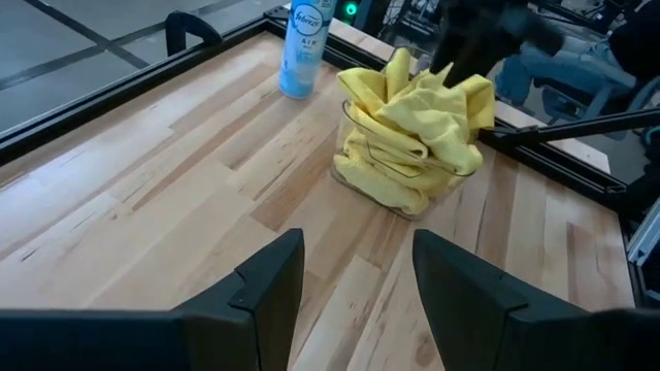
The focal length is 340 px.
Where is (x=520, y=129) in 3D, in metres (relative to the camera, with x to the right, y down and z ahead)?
(0.324, -0.102, 0.573)

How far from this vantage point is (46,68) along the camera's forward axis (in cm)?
166.7

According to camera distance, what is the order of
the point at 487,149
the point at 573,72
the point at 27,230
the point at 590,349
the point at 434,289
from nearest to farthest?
the point at 590,349
the point at 434,289
the point at 27,230
the point at 487,149
the point at 573,72

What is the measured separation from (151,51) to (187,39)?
68.00 inches

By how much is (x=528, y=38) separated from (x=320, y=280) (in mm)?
309

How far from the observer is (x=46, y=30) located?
185.6 centimetres

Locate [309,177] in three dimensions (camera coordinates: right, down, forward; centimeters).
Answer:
(-3.0, -1.4, 44.7)

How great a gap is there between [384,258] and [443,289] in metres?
0.319

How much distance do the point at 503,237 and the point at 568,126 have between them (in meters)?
0.225

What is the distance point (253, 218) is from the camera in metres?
0.385

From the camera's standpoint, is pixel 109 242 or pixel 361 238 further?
pixel 361 238

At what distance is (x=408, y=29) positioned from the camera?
2.275 meters

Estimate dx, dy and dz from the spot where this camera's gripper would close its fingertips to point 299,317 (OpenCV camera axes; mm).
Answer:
(-42, 108, 218)

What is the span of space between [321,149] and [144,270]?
270mm

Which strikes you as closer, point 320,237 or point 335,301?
point 335,301

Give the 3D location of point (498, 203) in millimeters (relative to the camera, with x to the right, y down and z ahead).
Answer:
(256, 23, 511)

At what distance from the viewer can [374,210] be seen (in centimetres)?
43.9

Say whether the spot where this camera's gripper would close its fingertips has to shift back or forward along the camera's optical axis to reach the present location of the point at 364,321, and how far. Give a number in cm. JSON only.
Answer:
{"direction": "forward", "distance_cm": 23.1}

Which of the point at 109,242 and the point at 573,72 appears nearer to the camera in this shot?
the point at 109,242

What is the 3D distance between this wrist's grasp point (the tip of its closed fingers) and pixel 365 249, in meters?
0.293

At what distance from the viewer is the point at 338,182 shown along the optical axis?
454 mm

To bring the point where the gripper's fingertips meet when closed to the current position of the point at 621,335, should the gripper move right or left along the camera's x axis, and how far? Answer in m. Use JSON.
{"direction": "right", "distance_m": 0.025}

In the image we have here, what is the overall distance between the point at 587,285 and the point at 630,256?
0.126 meters

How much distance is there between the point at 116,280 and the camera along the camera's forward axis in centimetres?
30.6

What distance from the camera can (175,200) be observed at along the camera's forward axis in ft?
1.227

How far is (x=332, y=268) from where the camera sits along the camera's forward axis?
371 millimetres

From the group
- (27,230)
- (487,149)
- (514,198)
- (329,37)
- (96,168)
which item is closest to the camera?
(27,230)
